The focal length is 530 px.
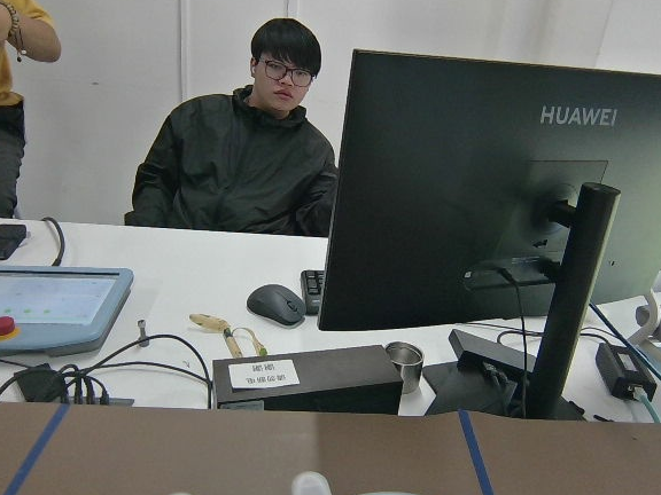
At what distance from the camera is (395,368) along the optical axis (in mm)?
677

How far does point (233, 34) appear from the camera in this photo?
2.150 m

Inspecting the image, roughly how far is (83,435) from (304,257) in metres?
0.662

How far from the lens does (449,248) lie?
605mm

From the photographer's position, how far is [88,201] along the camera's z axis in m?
2.408

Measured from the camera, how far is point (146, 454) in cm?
47.5

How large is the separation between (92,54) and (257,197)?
1.229m

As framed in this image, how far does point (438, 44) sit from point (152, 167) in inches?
52.96

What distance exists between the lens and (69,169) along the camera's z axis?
2344 mm

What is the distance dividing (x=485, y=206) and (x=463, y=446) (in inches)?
10.07

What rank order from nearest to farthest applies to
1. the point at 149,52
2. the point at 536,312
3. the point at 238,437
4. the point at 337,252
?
the point at 238,437 < the point at 337,252 < the point at 536,312 < the point at 149,52

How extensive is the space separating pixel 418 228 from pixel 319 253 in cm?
55.9

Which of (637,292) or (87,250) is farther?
(87,250)

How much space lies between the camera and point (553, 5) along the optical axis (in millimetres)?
1832

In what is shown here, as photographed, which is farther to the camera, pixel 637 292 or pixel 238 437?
pixel 637 292

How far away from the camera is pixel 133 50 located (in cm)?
215.5

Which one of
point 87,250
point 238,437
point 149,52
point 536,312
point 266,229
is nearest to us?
point 238,437

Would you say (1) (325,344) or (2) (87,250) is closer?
(1) (325,344)

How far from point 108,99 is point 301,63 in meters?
1.193

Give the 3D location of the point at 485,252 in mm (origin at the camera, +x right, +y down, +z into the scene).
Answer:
(184, 6, 624)

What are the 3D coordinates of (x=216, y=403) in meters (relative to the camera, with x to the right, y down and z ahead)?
(-0.129, 0.177, 0.600)

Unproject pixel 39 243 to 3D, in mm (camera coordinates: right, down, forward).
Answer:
(-580, -8, 1066)

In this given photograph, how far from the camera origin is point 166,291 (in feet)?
3.072
